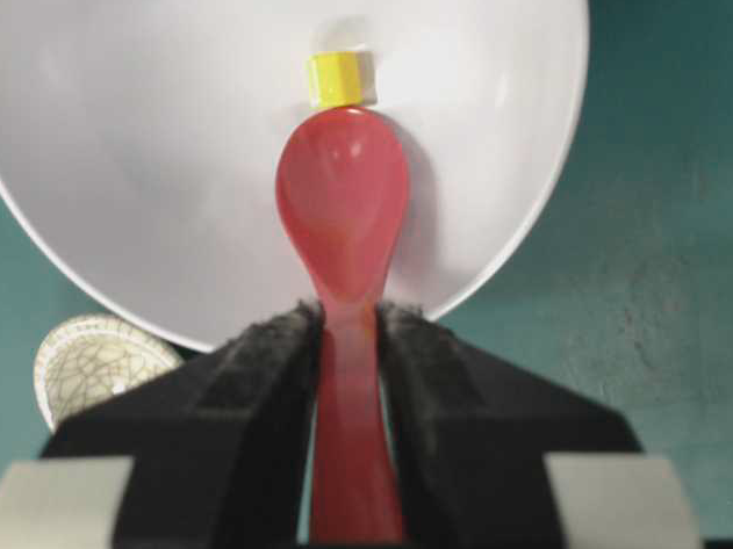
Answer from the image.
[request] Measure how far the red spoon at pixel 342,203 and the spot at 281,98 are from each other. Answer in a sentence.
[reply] The actual distance between the red spoon at pixel 342,203 and the spot at 281,98 is close to 0.048 m.
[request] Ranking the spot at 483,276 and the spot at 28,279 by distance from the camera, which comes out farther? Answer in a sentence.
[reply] In this photo, of the spot at 483,276 and the spot at 28,279, the more distant one is the spot at 28,279.
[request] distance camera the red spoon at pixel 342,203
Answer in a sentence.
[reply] From the viewpoint of this photo, the red spoon at pixel 342,203 is 0.185 m away.
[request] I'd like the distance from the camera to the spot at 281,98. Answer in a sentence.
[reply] Looking through the camera, the spot at 281,98 is about 0.216 m away.
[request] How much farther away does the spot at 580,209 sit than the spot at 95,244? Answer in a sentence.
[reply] The depth of the spot at 580,209 minus the depth of the spot at 95,244 comes out to 0.034 m.
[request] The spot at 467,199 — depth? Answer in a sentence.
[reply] The image puts the spot at 467,199 at a depth of 0.193 m.
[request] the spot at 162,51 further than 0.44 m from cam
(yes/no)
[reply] No
